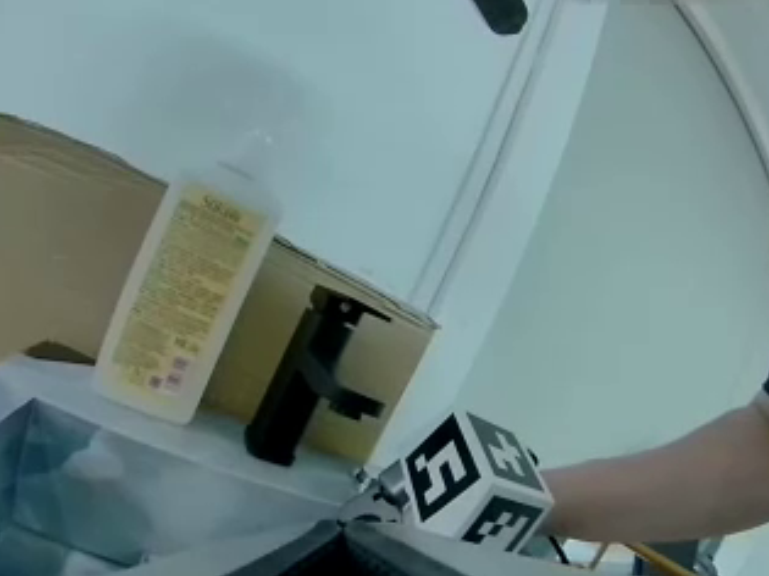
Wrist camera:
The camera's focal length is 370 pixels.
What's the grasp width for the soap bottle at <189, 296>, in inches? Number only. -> 3.6
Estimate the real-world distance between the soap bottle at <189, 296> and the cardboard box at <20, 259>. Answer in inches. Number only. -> 9.7
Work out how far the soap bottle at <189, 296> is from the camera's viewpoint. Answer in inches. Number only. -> 11.4
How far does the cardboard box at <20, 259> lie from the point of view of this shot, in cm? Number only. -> 33.5
